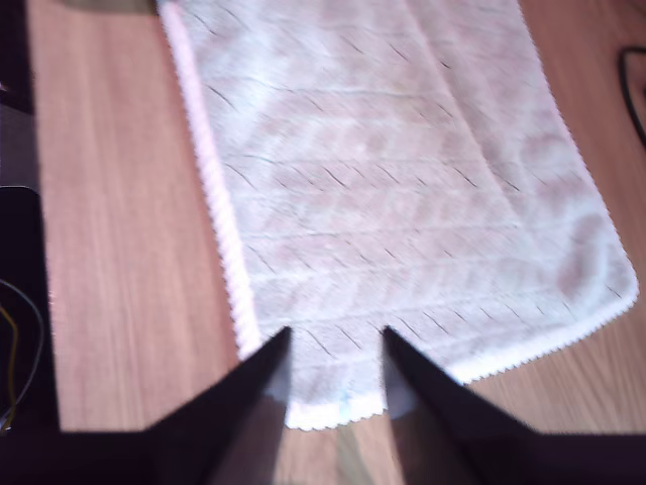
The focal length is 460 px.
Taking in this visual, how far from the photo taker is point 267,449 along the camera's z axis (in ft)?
0.33

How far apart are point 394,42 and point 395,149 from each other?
0.08m

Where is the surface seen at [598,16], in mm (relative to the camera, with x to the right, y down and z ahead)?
(236, -201, 402)

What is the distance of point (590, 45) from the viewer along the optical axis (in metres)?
0.38

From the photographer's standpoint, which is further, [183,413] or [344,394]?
[344,394]

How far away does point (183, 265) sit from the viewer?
7.88 inches

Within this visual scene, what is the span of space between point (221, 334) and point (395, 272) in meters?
0.10

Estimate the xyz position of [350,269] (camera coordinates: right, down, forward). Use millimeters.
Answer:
(11, 12, 232)

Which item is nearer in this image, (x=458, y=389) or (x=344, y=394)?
(x=458, y=389)

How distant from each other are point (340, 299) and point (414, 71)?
0.526 ft

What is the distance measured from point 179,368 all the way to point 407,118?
189mm

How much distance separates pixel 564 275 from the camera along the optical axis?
290 millimetres

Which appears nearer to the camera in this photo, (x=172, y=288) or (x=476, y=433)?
(x=476, y=433)

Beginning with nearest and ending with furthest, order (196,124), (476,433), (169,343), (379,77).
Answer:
(476,433), (169,343), (196,124), (379,77)

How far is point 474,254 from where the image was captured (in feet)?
0.88

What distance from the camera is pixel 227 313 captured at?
0.20 meters

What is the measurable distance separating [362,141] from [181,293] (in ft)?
0.43

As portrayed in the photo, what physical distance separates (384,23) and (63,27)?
0.598 ft

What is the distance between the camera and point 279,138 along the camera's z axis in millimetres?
236

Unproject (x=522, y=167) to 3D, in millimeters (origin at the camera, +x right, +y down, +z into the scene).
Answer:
(128, -52, 305)

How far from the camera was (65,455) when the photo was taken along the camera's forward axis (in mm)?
54

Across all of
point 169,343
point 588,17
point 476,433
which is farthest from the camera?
point 588,17

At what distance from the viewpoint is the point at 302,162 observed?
0.785ft
